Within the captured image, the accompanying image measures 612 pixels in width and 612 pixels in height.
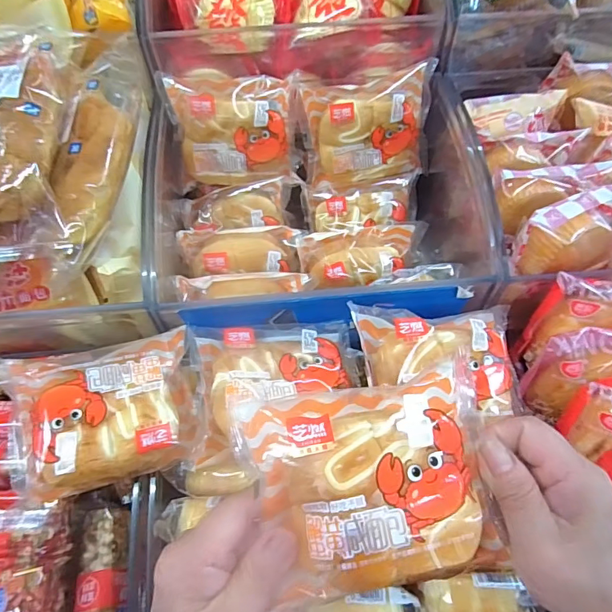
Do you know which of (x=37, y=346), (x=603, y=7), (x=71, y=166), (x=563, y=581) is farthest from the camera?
(x=603, y=7)

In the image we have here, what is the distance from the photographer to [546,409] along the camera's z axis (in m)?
0.390

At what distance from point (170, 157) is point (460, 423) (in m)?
0.383

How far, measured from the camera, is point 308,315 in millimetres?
409

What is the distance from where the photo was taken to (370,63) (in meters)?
0.472

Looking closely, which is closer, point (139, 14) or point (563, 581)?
point (563, 581)

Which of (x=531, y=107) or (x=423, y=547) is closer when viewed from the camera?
(x=423, y=547)

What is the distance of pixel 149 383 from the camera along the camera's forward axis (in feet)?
1.107

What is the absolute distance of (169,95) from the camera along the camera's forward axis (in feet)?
1.440

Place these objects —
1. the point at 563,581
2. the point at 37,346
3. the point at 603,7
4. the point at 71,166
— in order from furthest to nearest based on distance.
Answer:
1. the point at 603,7
2. the point at 37,346
3. the point at 71,166
4. the point at 563,581

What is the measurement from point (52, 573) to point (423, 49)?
57.7 centimetres

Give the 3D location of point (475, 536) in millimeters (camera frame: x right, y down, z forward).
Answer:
(87, 118, 230)

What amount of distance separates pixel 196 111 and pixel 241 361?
253 millimetres

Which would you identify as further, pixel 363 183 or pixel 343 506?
pixel 363 183

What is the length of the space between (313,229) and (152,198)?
7.66 inches

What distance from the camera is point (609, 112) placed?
0.433m

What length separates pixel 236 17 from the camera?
43.1cm

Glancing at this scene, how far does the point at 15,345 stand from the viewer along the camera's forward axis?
0.401 meters

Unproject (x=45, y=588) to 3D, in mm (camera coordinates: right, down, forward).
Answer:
(-178, 193, 305)

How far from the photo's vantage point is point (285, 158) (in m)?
0.483

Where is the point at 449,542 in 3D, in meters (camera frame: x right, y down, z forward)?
(0.072, 0.119, 0.226)

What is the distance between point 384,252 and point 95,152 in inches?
10.80

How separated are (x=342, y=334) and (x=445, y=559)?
20.9cm
